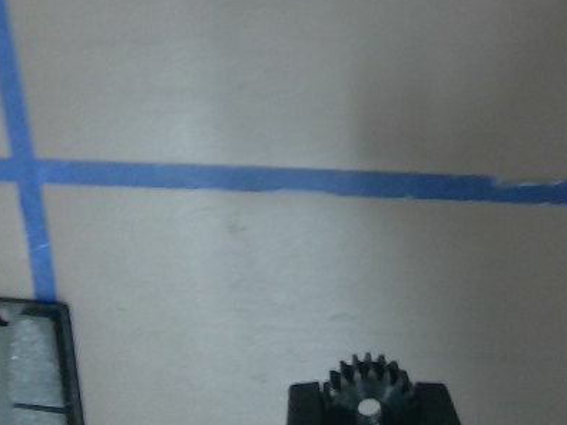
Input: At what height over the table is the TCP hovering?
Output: Approximately 3.7 in.
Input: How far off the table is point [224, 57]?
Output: Approximately 0.0 in.
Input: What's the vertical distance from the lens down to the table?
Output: Approximately 9.1 in.
